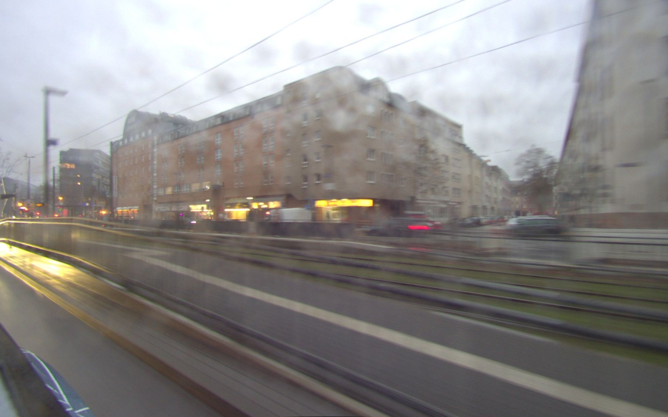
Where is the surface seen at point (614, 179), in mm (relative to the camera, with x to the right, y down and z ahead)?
(16007, -1533, 19467)

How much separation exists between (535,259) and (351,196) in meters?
29.8

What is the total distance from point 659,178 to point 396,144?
3121 centimetres

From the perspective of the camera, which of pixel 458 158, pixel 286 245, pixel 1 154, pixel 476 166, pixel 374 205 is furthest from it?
pixel 476 166

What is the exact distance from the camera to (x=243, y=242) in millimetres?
18287

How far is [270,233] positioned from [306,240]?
15.2 ft

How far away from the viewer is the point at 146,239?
76.5 ft

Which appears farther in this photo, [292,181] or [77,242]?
[292,181]

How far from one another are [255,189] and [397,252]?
1755 inches

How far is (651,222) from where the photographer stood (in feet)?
59.3

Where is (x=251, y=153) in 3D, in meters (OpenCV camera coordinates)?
(-12.35, -8.42, 55.48)

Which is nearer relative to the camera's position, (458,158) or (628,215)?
(628,215)

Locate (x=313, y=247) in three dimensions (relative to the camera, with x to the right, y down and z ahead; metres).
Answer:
(-0.67, 1.70, 14.90)

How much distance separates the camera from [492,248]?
42.3 ft

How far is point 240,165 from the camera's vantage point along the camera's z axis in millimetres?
57721

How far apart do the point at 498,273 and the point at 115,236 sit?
28.5m

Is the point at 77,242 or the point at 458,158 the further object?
the point at 458,158

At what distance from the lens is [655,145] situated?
1792cm

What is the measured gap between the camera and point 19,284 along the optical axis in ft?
25.1

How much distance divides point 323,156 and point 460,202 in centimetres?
3548

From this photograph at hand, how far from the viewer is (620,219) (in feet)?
61.6

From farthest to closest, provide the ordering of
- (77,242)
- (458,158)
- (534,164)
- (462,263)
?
1. (458,158)
2. (534,164)
3. (462,263)
4. (77,242)

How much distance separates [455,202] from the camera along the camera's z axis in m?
65.7
